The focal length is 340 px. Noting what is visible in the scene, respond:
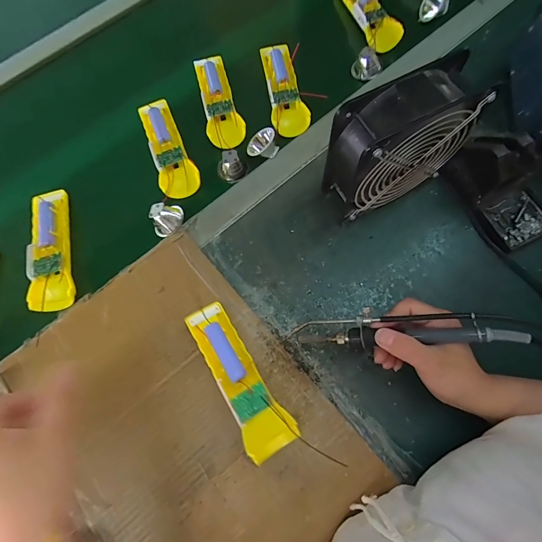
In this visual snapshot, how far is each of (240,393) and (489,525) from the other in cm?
21.0

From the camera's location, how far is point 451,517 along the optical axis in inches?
8.94

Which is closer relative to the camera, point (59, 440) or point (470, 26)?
point (59, 440)

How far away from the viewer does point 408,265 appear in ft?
1.30

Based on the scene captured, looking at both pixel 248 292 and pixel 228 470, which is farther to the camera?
pixel 248 292

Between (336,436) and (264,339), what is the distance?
0.400 feet

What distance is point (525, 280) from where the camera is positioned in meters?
0.37

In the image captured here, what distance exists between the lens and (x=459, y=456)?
11.12 inches

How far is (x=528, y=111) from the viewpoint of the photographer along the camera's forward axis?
1.143ft

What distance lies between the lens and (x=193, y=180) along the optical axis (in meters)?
0.42

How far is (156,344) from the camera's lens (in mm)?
380

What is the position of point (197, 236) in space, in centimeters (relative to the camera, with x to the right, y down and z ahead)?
(-9.0, -4.2, 41.3)

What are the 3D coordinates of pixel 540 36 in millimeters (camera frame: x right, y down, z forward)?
(262, -229, 328)

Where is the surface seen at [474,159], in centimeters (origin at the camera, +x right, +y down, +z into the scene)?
(22.3, -12.2, 36.9)

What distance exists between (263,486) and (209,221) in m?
0.30

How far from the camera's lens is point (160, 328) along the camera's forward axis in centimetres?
38.4

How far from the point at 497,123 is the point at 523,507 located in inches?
15.66

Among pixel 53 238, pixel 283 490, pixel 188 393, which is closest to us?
pixel 283 490

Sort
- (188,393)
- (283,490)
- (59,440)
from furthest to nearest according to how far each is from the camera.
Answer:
1. (188,393)
2. (283,490)
3. (59,440)

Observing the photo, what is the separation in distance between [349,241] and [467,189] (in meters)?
0.14

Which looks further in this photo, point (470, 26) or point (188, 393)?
point (470, 26)

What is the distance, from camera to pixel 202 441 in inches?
13.69

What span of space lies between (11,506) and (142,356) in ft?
0.58
